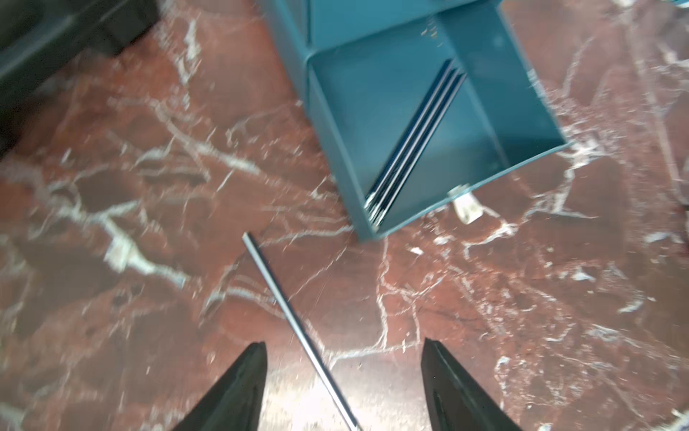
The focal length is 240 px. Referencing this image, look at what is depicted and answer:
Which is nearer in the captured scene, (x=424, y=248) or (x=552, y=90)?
(x=424, y=248)

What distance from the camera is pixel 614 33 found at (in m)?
0.323

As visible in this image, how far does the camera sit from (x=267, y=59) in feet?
0.799

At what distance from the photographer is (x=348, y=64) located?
0.247 meters

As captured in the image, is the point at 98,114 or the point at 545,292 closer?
the point at 98,114

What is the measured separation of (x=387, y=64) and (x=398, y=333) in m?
0.249

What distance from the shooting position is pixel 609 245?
26.2 cm

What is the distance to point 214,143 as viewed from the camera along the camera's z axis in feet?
0.724

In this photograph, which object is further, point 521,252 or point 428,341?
point 521,252

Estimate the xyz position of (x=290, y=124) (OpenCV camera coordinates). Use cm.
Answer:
(-5.2, -8.2, 23.5)

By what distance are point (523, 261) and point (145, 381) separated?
13.56 inches

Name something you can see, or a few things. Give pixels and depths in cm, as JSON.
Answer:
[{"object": "open drawer", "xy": [372, 112], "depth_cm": 24.3}]

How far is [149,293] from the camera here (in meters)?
0.192

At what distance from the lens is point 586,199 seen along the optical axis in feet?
0.880

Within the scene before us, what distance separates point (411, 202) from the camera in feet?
0.773

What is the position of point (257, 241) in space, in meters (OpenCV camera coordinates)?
(-0.075, 0.022, 0.211)

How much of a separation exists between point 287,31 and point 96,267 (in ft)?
0.738

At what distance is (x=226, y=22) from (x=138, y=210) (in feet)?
0.628
